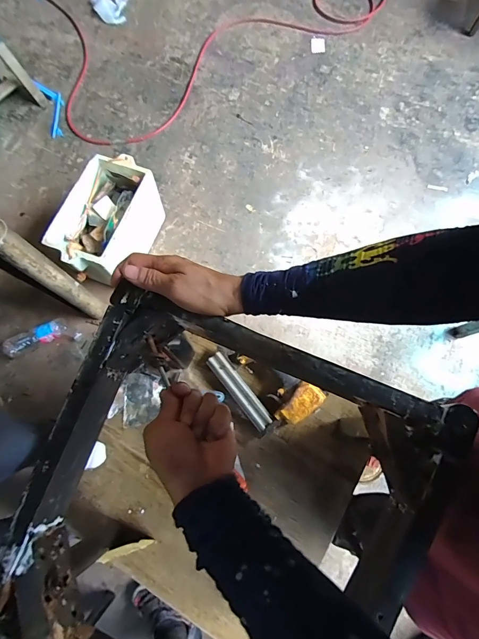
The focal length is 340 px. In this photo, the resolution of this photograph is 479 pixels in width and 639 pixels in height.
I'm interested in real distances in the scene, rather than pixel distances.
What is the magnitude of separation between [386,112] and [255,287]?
1790 mm

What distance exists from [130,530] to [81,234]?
3.310ft

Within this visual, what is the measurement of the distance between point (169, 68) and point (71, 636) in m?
2.18

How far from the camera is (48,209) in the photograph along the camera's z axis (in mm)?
1589

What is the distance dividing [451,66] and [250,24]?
42.21 inches

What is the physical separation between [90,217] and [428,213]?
143.9 cm

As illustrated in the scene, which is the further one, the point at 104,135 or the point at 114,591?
the point at 104,135

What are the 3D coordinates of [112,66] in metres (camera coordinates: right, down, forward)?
(-0.679, -1.350, 1.827)

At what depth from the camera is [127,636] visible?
1031mm

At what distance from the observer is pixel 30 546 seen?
336 millimetres

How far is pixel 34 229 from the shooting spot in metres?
1.55

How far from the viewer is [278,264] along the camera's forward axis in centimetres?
147.1

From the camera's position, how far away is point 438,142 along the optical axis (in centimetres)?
165.8

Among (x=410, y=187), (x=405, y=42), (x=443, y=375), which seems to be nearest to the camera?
(x=443, y=375)

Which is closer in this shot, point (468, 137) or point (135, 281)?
point (135, 281)

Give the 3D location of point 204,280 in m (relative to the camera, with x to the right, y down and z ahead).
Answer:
(-0.039, -0.042, 0.374)

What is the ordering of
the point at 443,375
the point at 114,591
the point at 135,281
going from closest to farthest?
1. the point at 135,281
2. the point at 114,591
3. the point at 443,375

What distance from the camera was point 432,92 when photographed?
5.656 feet

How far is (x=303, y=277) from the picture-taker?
1.163 feet

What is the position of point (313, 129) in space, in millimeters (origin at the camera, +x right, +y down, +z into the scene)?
(363, -927, 1677)

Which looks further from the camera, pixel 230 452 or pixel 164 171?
pixel 164 171

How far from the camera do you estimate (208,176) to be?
1590 millimetres

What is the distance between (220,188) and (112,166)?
488 mm
